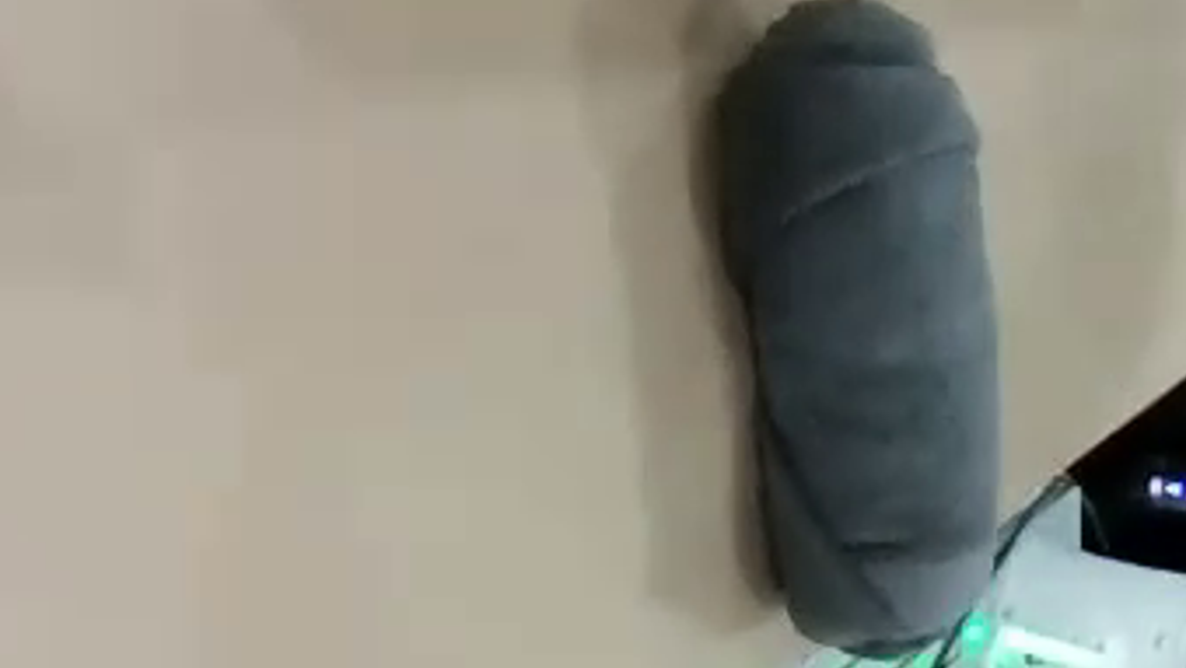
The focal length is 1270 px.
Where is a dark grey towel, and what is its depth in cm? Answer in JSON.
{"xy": [841, 127], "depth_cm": 35.2}
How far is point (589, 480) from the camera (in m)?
0.360
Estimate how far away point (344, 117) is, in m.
0.277
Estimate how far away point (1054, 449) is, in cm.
63.8
